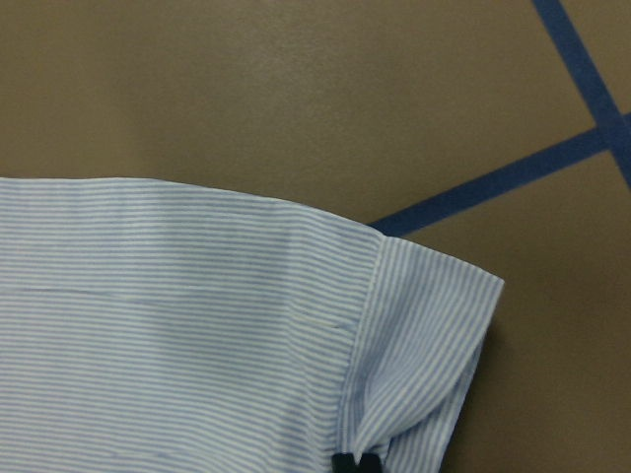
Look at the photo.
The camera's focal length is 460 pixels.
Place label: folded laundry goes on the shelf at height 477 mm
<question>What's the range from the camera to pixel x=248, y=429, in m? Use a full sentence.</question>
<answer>Seen from the camera, pixel x=248, y=429 lies at a depth of 0.186 metres.</answer>
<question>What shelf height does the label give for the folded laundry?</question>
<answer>477 mm</answer>
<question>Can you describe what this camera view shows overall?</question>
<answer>A piece of light blue and white striped fabric, with a folded or seamed part at its right end, lies over a brown surface. Dark blue lines cross on the surface at the upper right. Small dark tips, probably the gripper's, show at the bottom edge by the fabric.</answer>
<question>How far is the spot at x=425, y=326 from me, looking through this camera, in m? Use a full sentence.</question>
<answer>The spot at x=425, y=326 lies at roughly 0.173 metres from the camera.</answer>
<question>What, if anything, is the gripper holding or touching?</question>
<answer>The striped fabric, it seems</answer>
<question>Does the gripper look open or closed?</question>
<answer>It looks closed or nearly closed, with only its small dark tips visible close together at the bottom edge.</answer>
